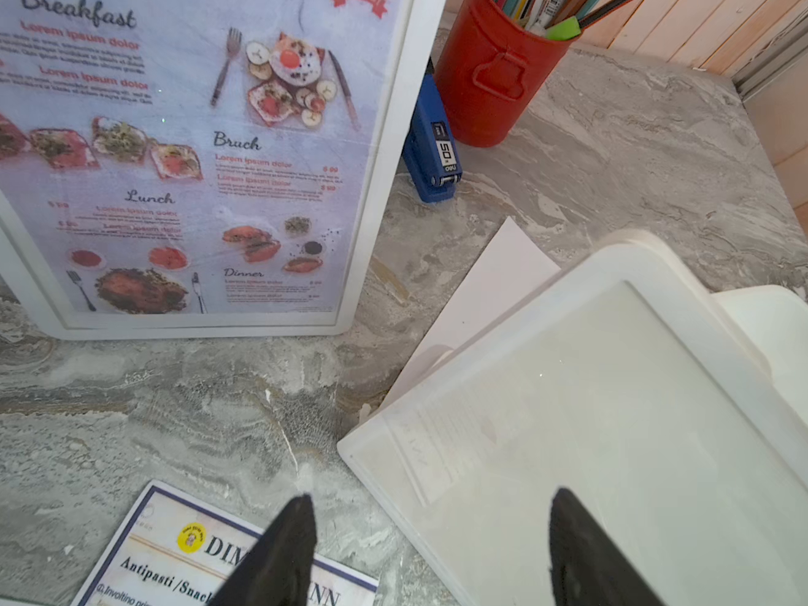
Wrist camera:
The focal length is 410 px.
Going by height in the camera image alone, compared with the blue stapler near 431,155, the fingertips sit lower.
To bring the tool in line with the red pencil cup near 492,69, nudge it right.
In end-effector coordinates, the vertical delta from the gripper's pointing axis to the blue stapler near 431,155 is 21 mm up.
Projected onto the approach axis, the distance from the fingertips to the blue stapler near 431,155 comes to 264 mm.
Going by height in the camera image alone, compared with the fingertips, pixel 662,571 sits lower.
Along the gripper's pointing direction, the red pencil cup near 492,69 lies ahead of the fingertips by 285 mm.
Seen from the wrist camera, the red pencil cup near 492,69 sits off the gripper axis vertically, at 77 mm up.
